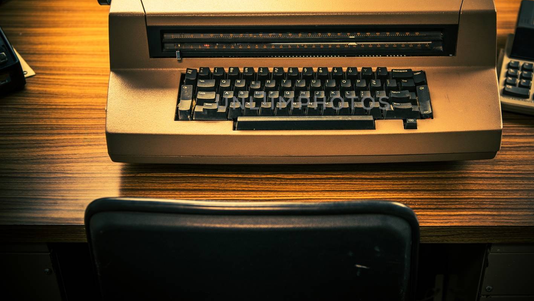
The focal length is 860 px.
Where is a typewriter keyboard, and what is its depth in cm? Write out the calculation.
Location: (304, 98)
Endpoints: (179, 96), (430, 99)
Size in pixels = sqrt((430 - 179)^2 + (99 - 96)^2) = 251 px
True size ≈ 32.0 cm
Distance from the camera = focal length * true size / size in pixels = 860 * 32.0 / 251 = 109.6 cm
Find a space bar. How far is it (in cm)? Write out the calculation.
Location: (306, 123)
Endpoints: (237, 123), (374, 123)
Size in pixels = 374 - 237 = 137 px
True size ≈ 17.2 cm
Distance from the camera = focal length * true size / size in pixels = 860 * 17.2 / 137 = 108.0 cm
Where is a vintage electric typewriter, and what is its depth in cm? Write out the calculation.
Location: (300, 52)
Endpoints: (110, 52), (493, 52)
Size in pixels = 493 - 110 = 383 px
True size ≈ 49.8 cm
Distance from the camera = focal length * true size / size in pixels = 860 * 49.8 / 383 = 111.8 cm
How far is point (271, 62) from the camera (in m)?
1.13
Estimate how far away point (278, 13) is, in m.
1.10
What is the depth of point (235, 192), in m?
1.06
